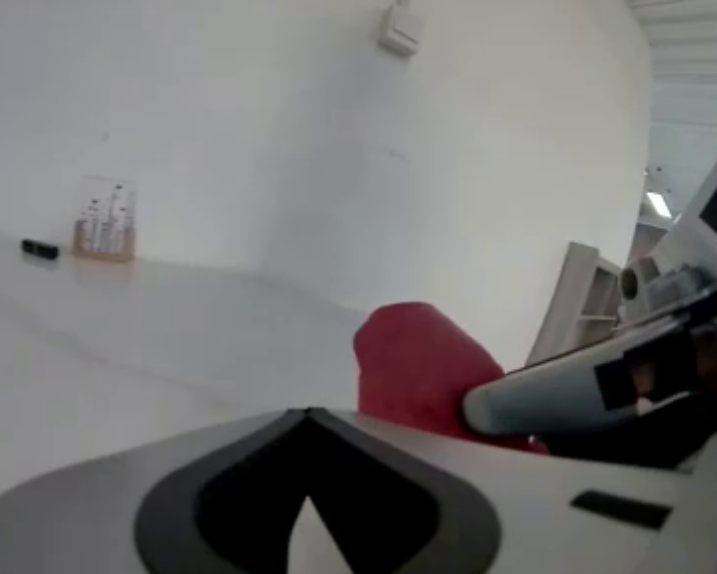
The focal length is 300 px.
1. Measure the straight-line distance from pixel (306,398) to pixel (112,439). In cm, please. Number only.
17.5
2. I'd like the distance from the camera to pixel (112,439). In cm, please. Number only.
15.2
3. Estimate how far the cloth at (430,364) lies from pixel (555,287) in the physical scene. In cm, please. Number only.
123.7
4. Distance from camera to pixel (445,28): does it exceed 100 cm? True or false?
False
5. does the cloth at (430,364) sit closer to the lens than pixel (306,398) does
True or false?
True
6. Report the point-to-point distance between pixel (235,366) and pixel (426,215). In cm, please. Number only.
58.3
